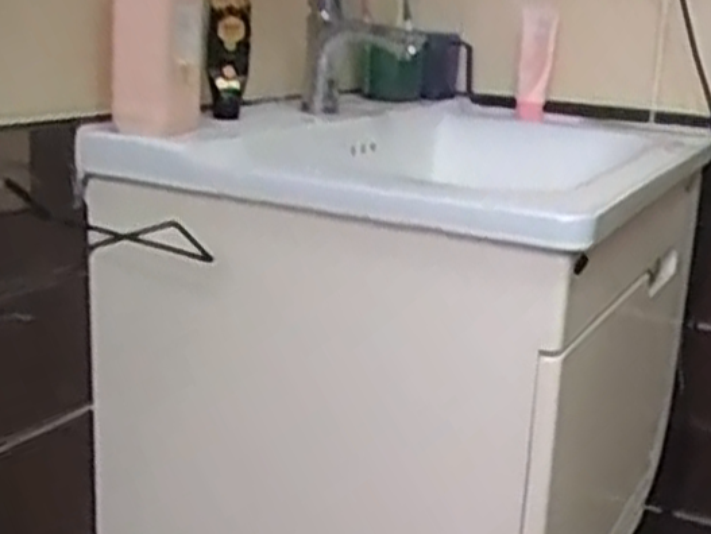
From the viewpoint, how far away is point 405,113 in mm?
1339

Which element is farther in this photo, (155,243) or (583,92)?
(583,92)

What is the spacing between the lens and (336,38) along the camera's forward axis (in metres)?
1.187

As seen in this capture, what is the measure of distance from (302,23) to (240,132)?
177 mm

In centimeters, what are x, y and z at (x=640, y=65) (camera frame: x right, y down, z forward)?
(38.6, -27.4, 138.3)

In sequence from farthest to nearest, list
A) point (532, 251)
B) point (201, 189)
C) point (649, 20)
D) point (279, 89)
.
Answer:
point (649, 20) → point (279, 89) → point (201, 189) → point (532, 251)

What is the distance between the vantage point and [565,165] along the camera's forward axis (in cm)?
136.8

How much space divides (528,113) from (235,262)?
2.160 ft

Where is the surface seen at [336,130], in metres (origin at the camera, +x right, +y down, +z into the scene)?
(-0.022, -0.159, 1.199)

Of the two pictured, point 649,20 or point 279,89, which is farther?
point 649,20

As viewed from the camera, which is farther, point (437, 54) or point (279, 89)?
point (437, 54)

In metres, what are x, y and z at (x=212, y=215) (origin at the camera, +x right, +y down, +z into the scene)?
(-0.130, -0.047, 0.945)

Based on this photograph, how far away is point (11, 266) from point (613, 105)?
2.790ft

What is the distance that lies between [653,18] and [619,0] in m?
0.051

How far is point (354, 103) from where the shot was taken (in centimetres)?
126.6

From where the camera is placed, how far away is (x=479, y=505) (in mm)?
871

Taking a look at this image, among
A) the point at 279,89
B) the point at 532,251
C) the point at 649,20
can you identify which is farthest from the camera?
the point at 649,20

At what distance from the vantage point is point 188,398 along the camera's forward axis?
96.5 centimetres

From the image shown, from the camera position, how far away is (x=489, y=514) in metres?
0.873

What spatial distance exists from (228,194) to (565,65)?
642 millimetres

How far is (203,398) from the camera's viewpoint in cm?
97.1

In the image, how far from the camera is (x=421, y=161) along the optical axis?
51.78 inches

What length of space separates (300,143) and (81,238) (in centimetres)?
24.9
